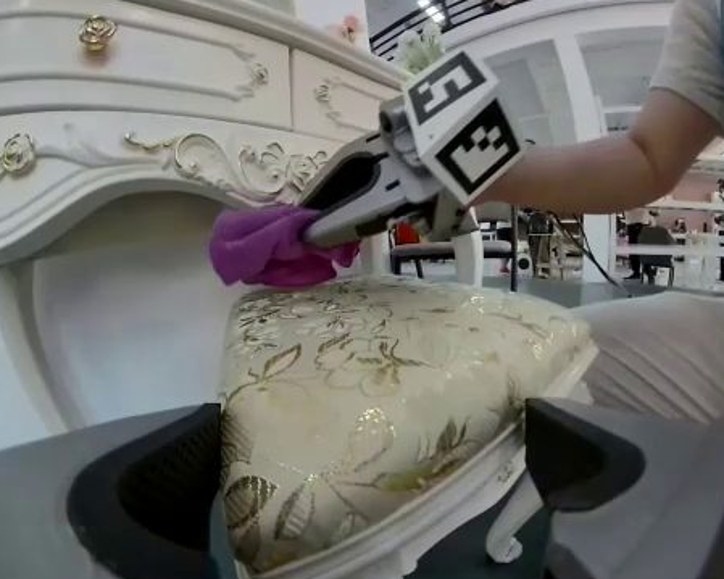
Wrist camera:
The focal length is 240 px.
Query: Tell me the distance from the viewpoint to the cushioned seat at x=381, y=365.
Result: Roughly 10.2 centimetres.
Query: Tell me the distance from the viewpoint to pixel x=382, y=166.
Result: Roughly 18.8 centimetres.
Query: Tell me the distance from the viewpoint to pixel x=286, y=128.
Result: Roughly 23.6 centimetres.
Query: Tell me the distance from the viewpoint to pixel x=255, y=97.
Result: Roughly 20.5 centimetres.
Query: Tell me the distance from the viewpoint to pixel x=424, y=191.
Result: Roughly 16.0 centimetres.
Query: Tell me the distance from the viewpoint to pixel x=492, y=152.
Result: Roughly 13.6 centimetres.
